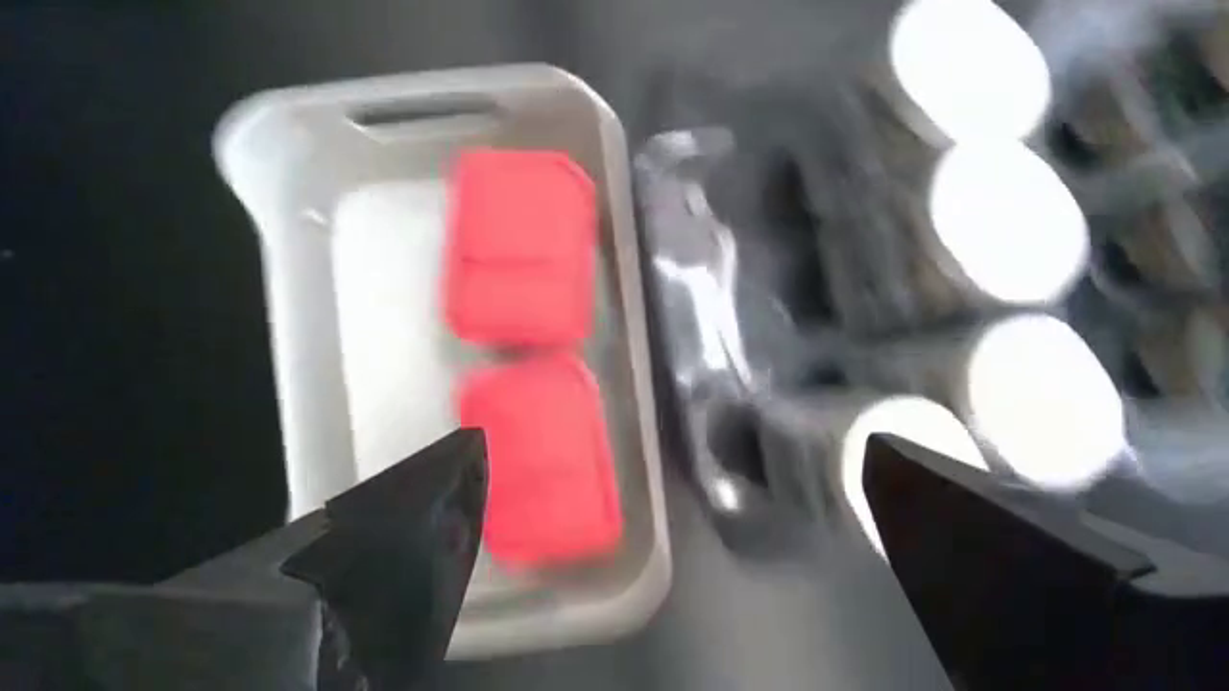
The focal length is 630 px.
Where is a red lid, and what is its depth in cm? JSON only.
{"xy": [530, 402], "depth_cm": 21.4}
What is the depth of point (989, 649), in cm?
7.7
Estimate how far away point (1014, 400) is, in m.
0.195
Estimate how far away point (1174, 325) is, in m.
0.279
